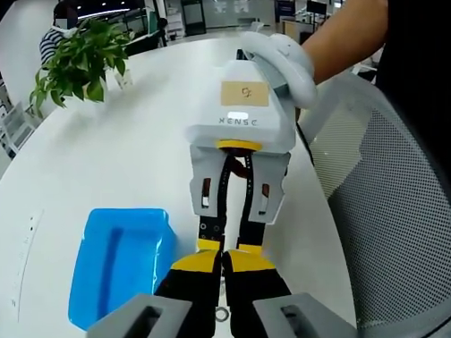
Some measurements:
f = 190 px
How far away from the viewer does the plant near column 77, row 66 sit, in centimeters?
34.6 cm.
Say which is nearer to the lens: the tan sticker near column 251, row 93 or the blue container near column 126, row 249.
The tan sticker.
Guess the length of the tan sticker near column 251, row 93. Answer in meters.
0.024 m.
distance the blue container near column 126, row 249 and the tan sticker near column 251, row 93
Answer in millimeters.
252 mm.
